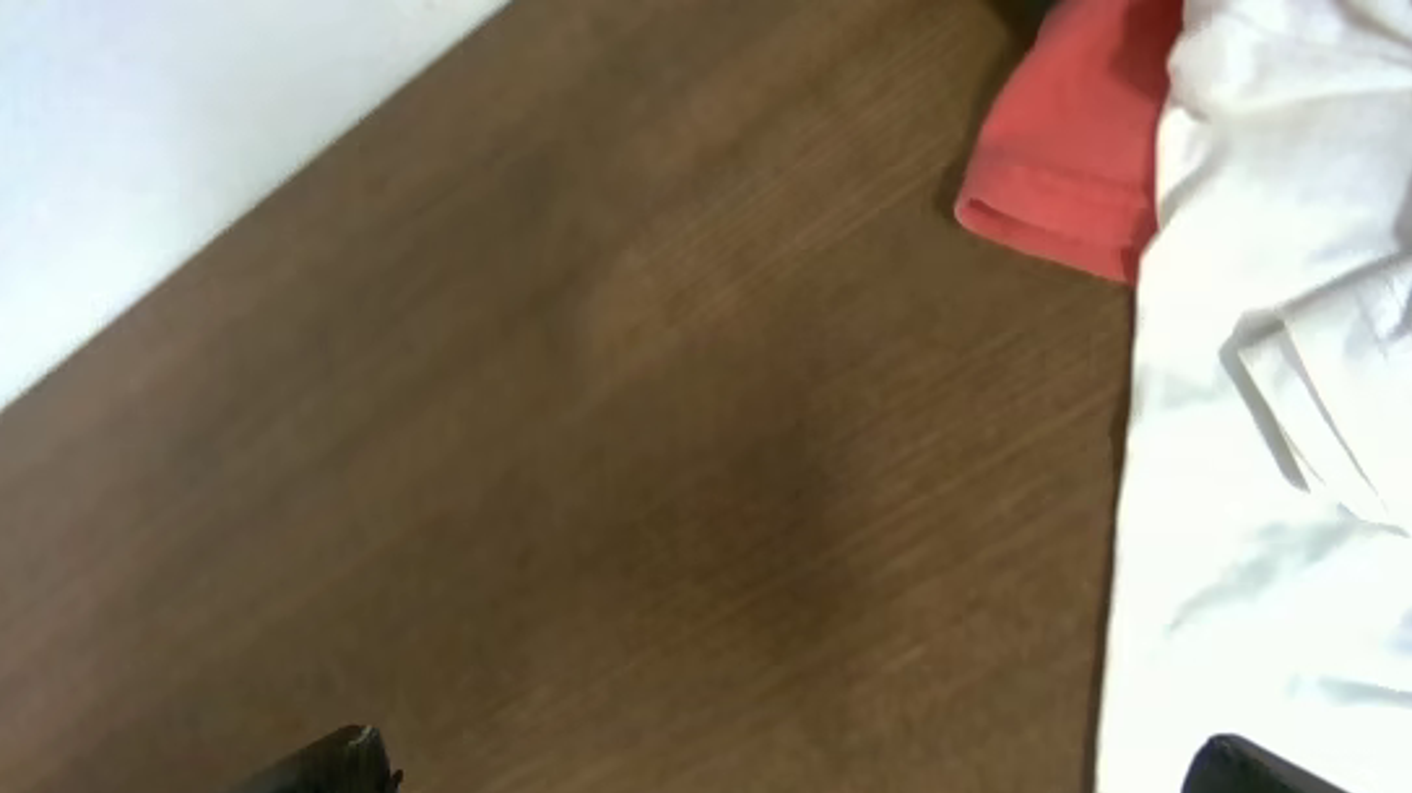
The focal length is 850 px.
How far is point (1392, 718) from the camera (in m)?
0.166
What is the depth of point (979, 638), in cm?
19.8
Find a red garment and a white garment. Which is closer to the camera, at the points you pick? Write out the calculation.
Red garment: at (1059, 185), depth ≈ 20.3 cm
White garment: at (1371, 557), depth ≈ 17.1 cm
Compare the depths: 17.1 < 20.3
Answer: white garment
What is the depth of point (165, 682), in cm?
28.4
